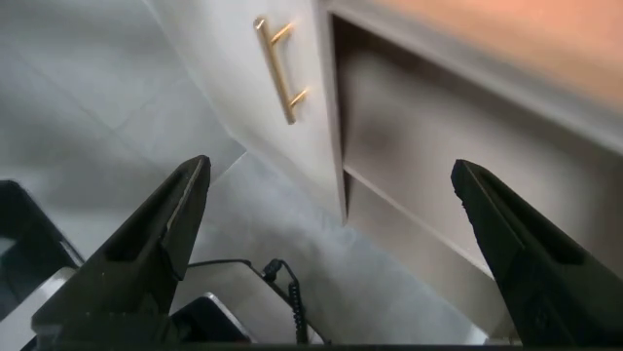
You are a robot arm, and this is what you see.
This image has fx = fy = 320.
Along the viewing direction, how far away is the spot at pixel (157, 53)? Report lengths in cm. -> roughly 65.3 centimeters
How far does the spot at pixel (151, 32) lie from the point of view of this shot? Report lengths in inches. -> roughly 24.4 inches
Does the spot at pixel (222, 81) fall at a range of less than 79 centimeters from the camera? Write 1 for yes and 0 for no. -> 1
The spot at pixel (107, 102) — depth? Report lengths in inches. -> roughly 25.3 inches
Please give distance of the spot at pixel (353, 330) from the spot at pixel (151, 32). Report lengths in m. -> roughly 0.837 meters
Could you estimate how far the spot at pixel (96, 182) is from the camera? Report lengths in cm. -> roughly 73.1 centimeters
